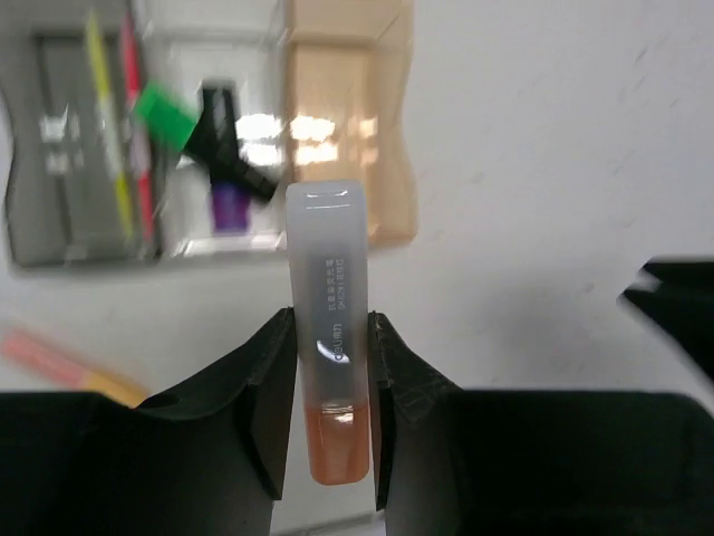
* **camera-to-spot at (347,383) distance:** 14.3 cm
* **more distant: the spot at (362,498) or the spot at (116,165):** the spot at (362,498)
* **the spot at (442,348) vs the spot at (659,386) farther:** the spot at (659,386)
* **Distance (the spot at (116,165), the spot at (362,498)):** 33.1 cm
* **distance from camera to the spot at (347,63):** 33.8 cm
* **depth of the spot at (482,300):** 39.3 cm
* **range the spot at (442,348) to the spot at (659,386):** 26.6 cm
* **Euclidean distance the spot at (347,383) to the spot at (347,63):** 27.8 cm
